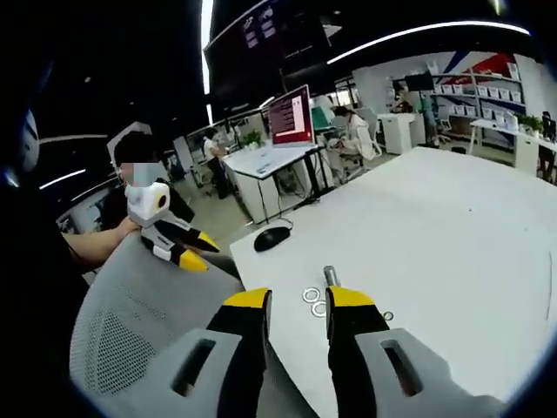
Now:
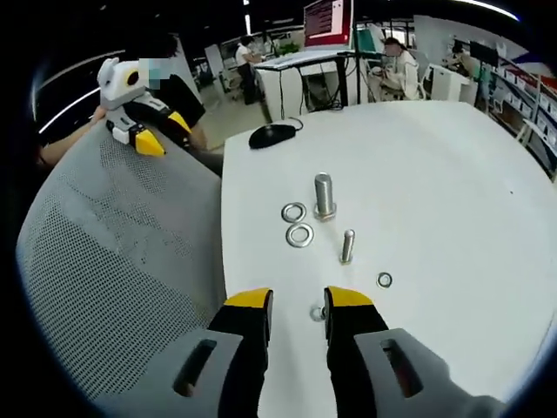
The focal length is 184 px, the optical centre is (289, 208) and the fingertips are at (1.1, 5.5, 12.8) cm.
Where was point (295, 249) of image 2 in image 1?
[320, 319]
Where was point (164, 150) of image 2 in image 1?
[206, 267]
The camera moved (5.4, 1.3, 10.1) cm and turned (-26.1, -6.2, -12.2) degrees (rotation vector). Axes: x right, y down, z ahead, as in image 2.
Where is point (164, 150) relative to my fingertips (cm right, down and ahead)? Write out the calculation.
Match in image 1: (206, 267)
Lens distortion: too large to triangulate
Estimated depth ~ 18.4 cm
Right of the camera ~ -15.8 cm
Down from the camera ~ -7.4 cm
From the fingertips = (right, down, depth) - fingertips = (-15.8, -7.4, 18.4) - (1.1, 5.5, 12.8) = (-16.9, -12.9, 5.6) cm
Between the fingers? no
